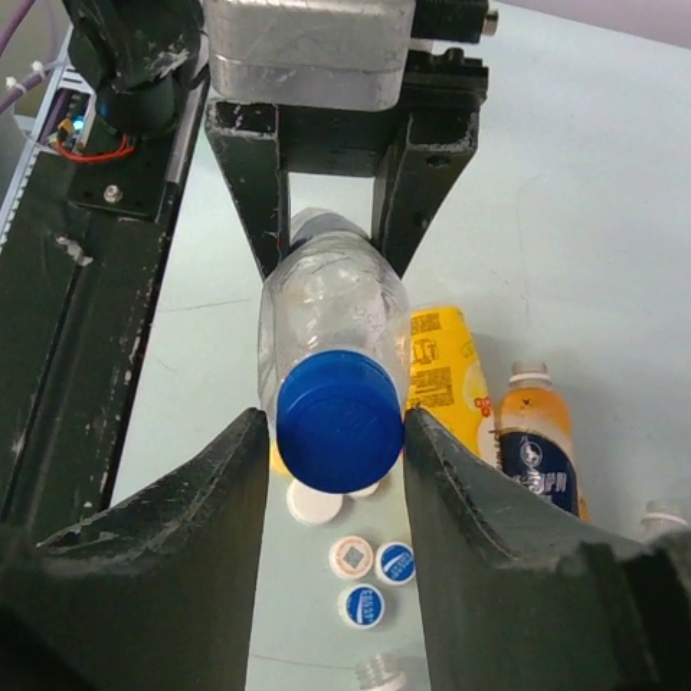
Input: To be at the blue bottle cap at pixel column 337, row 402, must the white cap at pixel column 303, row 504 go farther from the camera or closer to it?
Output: closer
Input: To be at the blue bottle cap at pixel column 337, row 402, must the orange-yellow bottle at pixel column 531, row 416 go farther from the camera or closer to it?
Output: closer
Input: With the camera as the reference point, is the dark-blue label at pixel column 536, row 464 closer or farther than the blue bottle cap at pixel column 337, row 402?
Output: farther
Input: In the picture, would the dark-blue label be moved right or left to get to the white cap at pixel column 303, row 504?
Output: left
